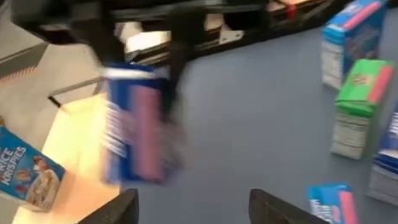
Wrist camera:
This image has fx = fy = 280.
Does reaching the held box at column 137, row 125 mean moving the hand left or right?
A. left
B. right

A

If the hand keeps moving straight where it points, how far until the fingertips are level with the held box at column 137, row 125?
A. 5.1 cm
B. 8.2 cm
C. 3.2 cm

B

